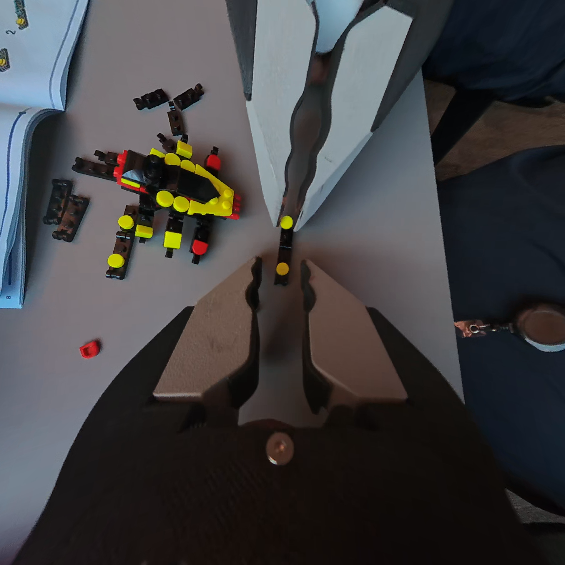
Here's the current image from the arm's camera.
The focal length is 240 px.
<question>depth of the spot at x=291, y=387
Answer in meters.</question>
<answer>~0.144m</answer>
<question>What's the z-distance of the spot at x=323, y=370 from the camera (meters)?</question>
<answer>~0.070m</answer>
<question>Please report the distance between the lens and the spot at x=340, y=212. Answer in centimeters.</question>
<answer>~17.1cm</answer>
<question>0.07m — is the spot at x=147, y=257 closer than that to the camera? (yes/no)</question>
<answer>no</answer>
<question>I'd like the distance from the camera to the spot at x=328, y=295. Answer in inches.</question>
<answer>~4.0in</answer>
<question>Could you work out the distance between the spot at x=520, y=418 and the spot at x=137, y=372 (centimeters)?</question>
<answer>~25.8cm</answer>
